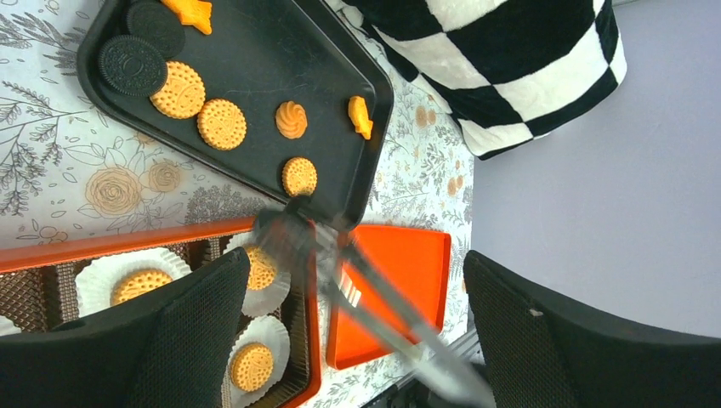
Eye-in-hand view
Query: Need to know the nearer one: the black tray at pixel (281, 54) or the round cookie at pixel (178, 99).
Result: It looks like the round cookie is nearer.
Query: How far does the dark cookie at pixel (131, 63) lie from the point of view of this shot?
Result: It's about 27.9 centimeters away.
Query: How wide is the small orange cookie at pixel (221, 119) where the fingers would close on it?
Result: Around 4.7 centimeters, I'd say.
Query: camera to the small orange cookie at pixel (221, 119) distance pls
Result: 34.7 centimeters from the camera.
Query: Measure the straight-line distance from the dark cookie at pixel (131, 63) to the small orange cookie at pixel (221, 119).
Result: Around 8.5 centimeters.
